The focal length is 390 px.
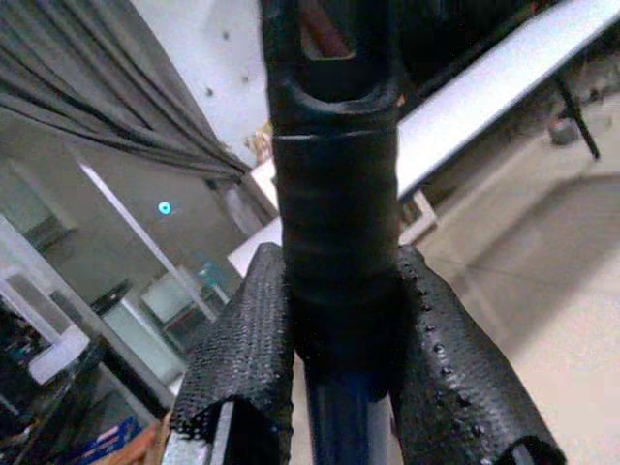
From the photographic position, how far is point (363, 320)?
0.072 m

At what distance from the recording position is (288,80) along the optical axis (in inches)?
2.40

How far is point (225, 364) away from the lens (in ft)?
0.198

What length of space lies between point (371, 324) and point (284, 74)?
46mm

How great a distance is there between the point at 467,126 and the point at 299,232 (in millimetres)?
955

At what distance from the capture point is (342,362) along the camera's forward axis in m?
0.077

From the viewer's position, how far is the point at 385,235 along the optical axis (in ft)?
0.226

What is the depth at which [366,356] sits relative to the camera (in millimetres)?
77

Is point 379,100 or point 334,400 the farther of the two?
point 334,400

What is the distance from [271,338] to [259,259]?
0.087ft

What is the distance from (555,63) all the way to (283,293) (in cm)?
110.0

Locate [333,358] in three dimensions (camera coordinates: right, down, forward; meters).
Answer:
(0.005, 0.026, 0.077)

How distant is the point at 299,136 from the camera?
0.205 ft

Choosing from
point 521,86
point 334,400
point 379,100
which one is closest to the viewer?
point 379,100

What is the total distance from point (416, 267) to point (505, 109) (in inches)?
36.92

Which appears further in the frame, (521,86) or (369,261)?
(521,86)

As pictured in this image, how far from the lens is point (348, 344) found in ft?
0.245

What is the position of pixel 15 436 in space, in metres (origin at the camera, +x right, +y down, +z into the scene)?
(-0.739, 0.525, 0.990)

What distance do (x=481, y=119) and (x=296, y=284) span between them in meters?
0.947

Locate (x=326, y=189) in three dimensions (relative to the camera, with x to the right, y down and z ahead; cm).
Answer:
(0.3, -0.6, 6.3)

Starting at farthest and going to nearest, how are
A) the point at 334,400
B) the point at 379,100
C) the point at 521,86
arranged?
1. the point at 521,86
2. the point at 334,400
3. the point at 379,100

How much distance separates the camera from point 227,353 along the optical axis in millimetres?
62

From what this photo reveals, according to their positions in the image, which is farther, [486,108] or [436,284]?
[486,108]
